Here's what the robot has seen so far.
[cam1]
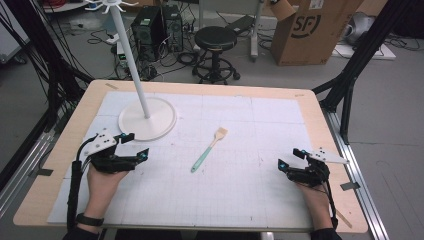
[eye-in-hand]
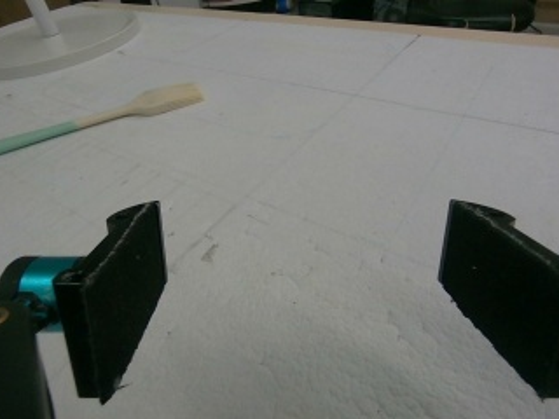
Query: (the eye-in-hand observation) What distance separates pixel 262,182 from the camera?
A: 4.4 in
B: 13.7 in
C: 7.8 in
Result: C: 7.8 in
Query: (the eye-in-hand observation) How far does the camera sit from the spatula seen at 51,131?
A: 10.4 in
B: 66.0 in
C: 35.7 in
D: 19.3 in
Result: A: 10.4 in
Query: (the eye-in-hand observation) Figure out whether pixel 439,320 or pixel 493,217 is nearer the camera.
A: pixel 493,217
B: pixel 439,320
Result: A: pixel 493,217
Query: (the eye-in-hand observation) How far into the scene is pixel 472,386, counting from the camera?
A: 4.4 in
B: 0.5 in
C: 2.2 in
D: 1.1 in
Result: A: 4.4 in
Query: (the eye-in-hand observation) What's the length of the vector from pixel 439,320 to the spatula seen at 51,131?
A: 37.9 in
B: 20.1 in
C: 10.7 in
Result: C: 10.7 in
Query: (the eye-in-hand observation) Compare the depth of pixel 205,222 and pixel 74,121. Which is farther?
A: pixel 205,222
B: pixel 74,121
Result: B: pixel 74,121
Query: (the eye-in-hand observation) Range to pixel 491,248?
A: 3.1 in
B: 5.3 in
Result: A: 3.1 in
